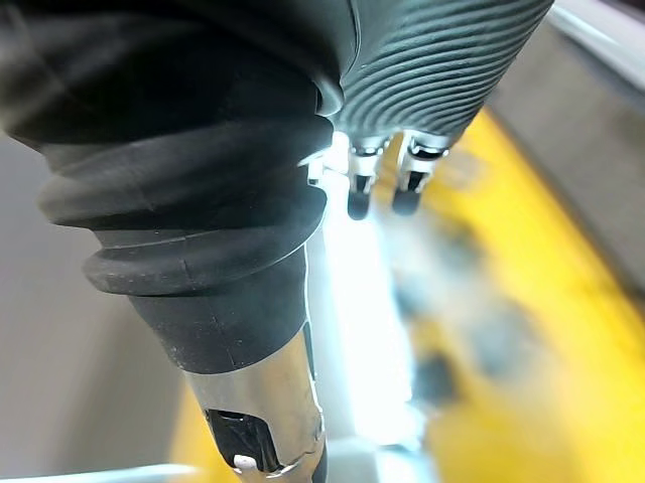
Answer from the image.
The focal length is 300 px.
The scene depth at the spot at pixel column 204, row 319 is 7.2 cm.
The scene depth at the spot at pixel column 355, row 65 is 8.1 cm.
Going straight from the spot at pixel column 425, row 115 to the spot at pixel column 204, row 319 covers 10.1 cm.
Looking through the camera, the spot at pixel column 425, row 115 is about 11.0 cm away.
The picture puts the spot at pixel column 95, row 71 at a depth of 4.5 cm.
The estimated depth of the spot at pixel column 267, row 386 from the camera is 8.3 cm.
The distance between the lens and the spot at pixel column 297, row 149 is 6.5 cm.
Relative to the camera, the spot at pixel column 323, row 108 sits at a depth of 7.2 cm.
